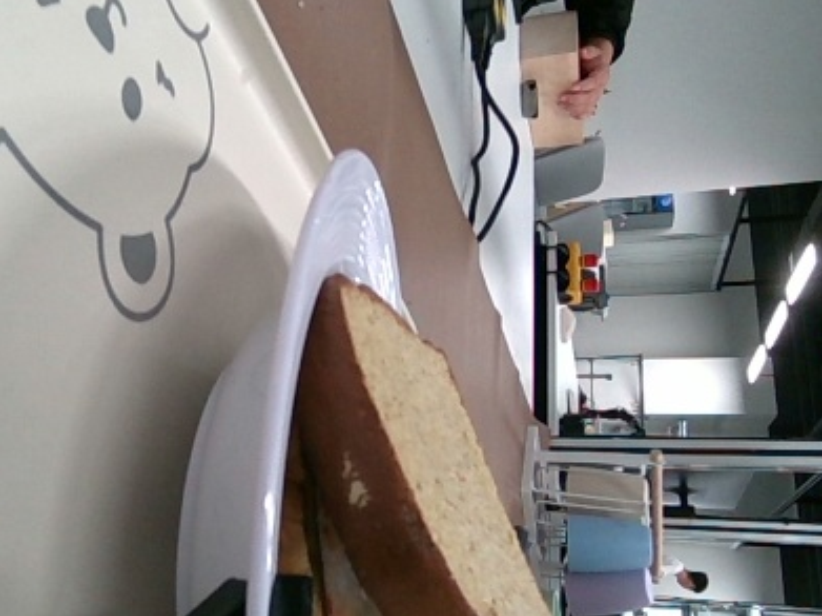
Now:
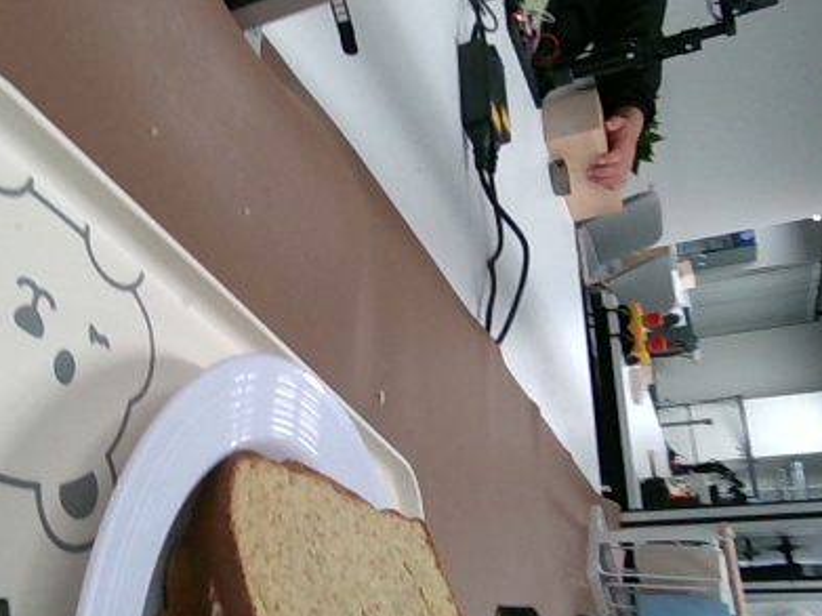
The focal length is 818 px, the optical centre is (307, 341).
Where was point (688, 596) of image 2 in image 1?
[611, 516]
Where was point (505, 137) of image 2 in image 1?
[500, 33]
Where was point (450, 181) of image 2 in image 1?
[449, 65]
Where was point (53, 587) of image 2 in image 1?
[114, 354]
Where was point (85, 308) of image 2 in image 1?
[154, 39]
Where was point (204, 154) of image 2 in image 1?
out of view
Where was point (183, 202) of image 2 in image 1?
out of view
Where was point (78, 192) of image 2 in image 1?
out of view
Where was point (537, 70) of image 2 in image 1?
out of view
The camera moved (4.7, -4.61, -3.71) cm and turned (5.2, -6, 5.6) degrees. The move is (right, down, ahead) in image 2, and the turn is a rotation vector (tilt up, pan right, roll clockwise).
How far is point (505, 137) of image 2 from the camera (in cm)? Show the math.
Match in image 1: (500, 33)
Lens distortion: small
With the camera's turn undone = (500, 33) rotated by (-5.2, 6, -5.6) degrees = (558, 86)
Disparity in x = 558 - 505 = 53 px
Pixels from centre = 558 - 307 = 251 px
Depth = (focal length * move right - pixels from centre * move ahead) / disparity = (818 * 4.7 - 251 * (-3.71)) / 53 = (3844.6 - (-931.21)) / 53 = 4775.81 / 53 = 90.1 cm
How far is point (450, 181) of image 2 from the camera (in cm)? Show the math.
Match in image 1: (449, 65)
Lens distortion: small
With the camera's turn undone = (449, 65) rotated by (-5.2, 6, -5.6) degrees = (510, 124)
Disparity in x = 510 - 450 = 60 px
Pixels from centre = 510 - 307 = 203 px
Depth = (focal length * move right - pixels from centre * move ahead) / disparity = (818 * 4.7 - 203 * (-3.71)) / 60 = (3844.6 - (-753.13)) / 60 = 4597.73 / 60 = 76.6 cm
